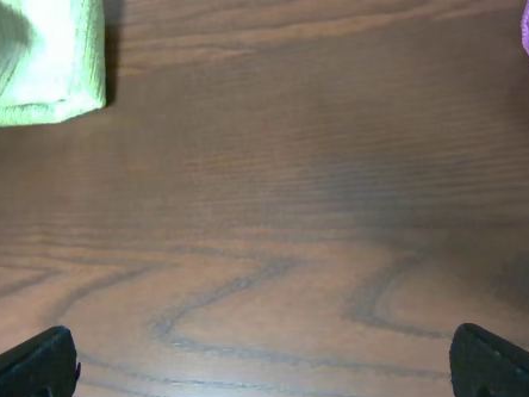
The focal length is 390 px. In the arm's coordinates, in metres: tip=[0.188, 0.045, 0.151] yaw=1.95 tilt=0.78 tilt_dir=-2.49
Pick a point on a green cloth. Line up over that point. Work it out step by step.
Green cloth: pixel (26, 81)
Going straight down, the gripper lands at: (324, 346)
Gap right in the image: about -0.244 m
Gap up in the image: about 0.218 m
Image right, in the arm's axes = (cos(yaw), sin(yaw)) = (cos(1.95), sin(1.95)) = (-0.370, 0.929)
Image up, in the arm's axes = (-sin(yaw), cos(yaw)) = (-0.929, -0.370)
Move = gap right * image right + gap up * image up = -0.244 * (-0.370, 0.929) + 0.218 * (-0.929, -0.370) = (-0.112, -0.307) m
New position = tip + move = (0.188, 0.045) + (-0.112, -0.307) = (0.076, -0.262) m
Distance to move = sqrt((-0.112)^2 + (-0.307)^2) = 0.327 m
Lined up to begin with (within 0.02 m)? 0.327 >= 0.02, so no
